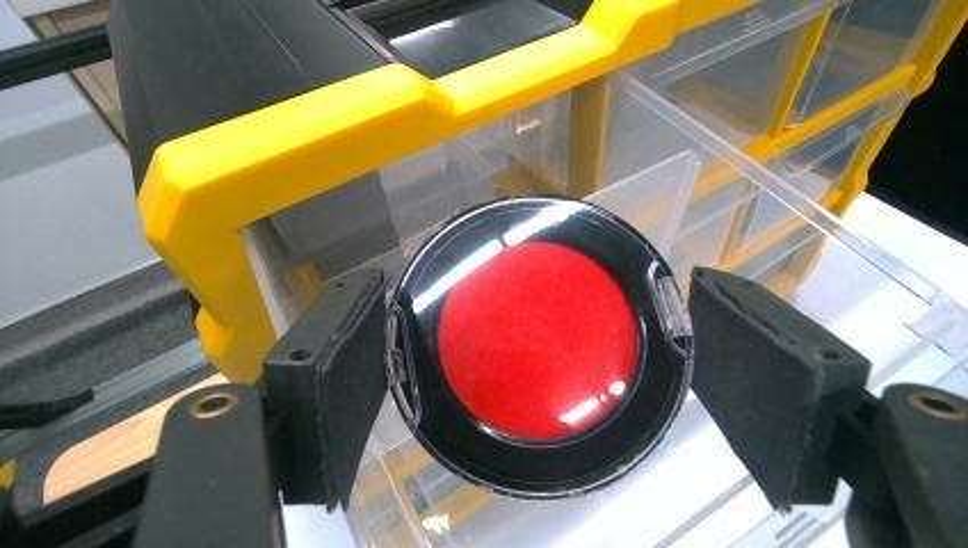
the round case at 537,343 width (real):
0.051 m
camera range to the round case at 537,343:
0.082 m
